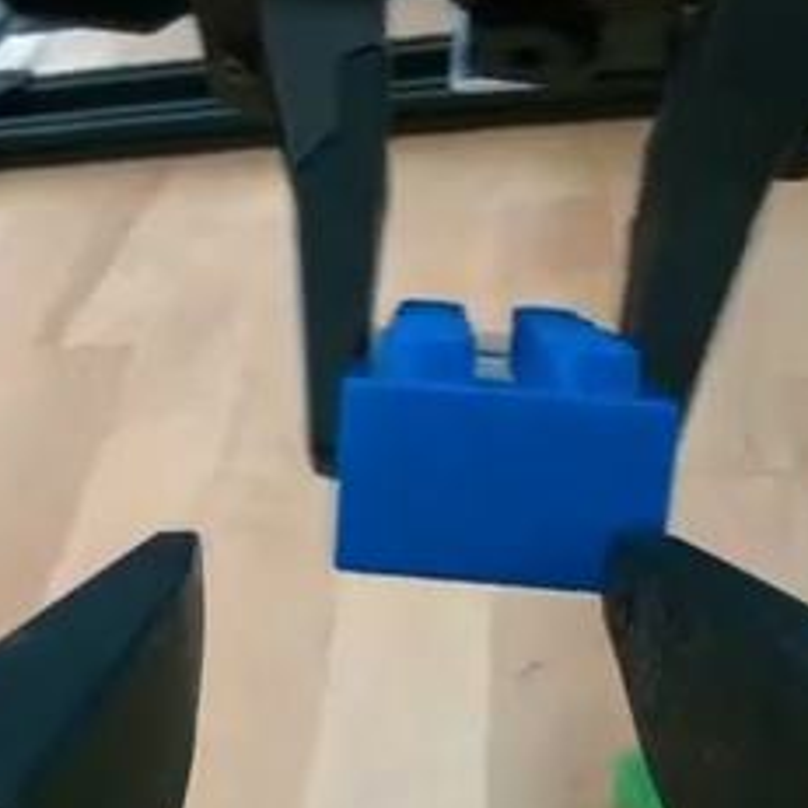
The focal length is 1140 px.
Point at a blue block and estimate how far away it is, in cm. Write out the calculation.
Location: (501, 463)
Opposite edges: (339, 431), (674, 458)
Apparent span = √((674 − 339)² + (458 − 431)²) = 336 px
True span ≈ 3.3 cm
Depth = focal length × true span / apparent span = 1140 × 3.3 / 336 = 11.2 cm
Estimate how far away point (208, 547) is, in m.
0.363
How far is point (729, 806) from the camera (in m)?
0.083
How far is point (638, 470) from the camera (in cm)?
11.2
